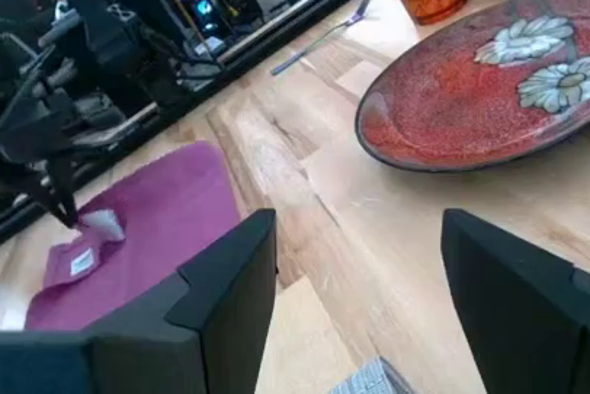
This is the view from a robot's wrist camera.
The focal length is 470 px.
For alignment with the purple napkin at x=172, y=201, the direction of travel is left.
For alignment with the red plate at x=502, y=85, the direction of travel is right.
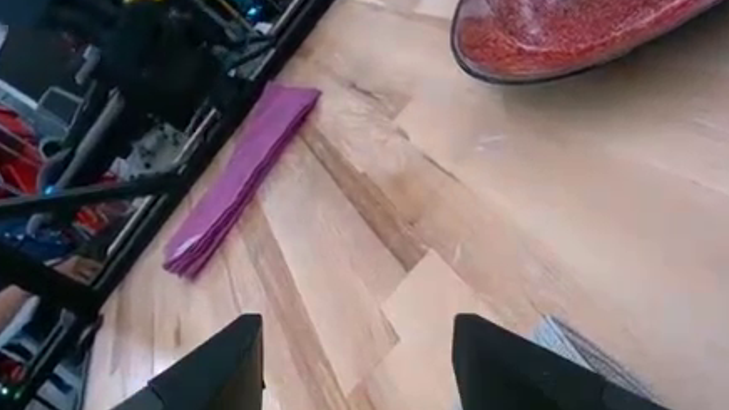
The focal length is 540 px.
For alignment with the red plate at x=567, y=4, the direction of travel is right.
